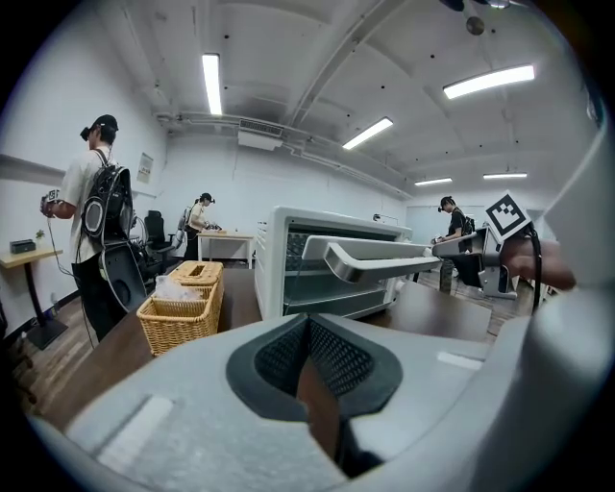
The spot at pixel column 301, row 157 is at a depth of 3.44 m.
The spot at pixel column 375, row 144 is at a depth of 3.50 m.
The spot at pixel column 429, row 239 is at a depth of 4.39 m.
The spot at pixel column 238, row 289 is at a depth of 0.48 m.
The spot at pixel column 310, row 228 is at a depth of 0.27 m.
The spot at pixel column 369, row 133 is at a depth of 2.15 m.
